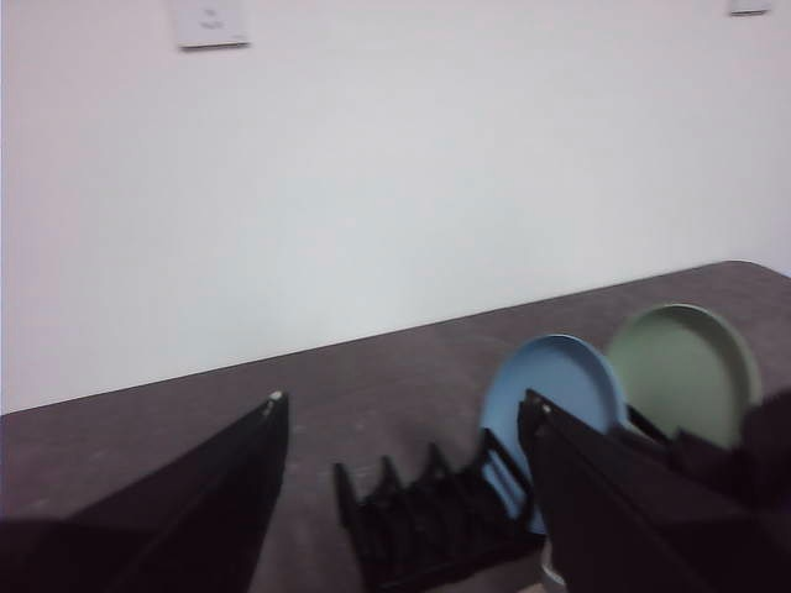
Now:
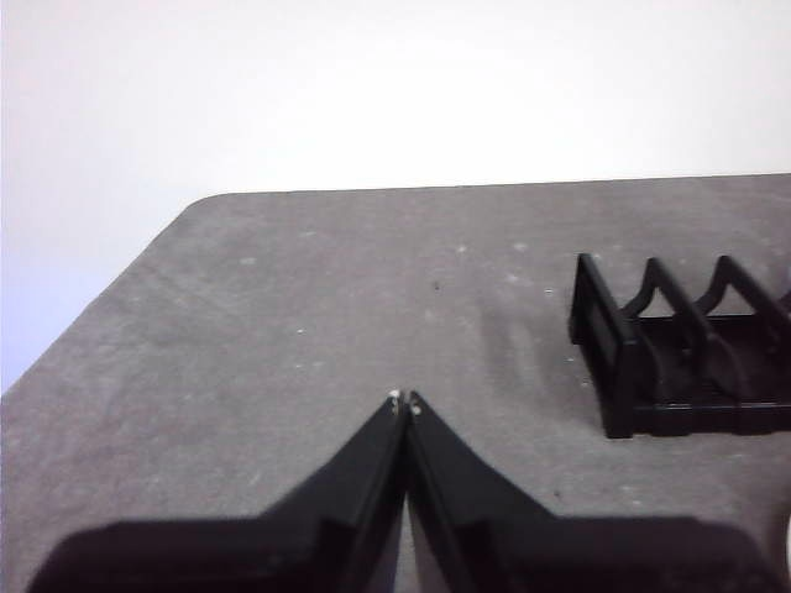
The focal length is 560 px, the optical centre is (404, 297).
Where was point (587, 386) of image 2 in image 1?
[353, 570]
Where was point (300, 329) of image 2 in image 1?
hidden
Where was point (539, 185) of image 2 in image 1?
[310, 352]
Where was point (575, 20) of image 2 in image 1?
[310, 232]
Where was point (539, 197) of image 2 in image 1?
[311, 366]
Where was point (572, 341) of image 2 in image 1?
[341, 527]
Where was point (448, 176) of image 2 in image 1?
[230, 358]
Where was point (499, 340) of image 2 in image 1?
[286, 540]
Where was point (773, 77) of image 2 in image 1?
[462, 251]
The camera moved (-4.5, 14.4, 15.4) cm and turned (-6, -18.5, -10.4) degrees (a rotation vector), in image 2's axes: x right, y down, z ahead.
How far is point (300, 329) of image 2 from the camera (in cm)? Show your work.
Match in image 1: hidden, so can't triangulate
Depth by eye ≈ 49.6 cm
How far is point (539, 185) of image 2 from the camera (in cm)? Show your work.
Match in image 1: (310, 352)
Lens distortion: small
Without the rotation = (310, 352) rotated by (6, 18.5, 10.4) degrees = (489, 292)
Shift in y = 292 - 185 = 107 px
Pixels from centre = 292 - 297 = -5 px
Depth = (focal length * move down - pixels from centre * move ahead) / shift = (560 * 14.4 - (-5) * 15.4) / 107 = (8064 - (-77)) / 107 = 8141 / 107 = 76.1 cm
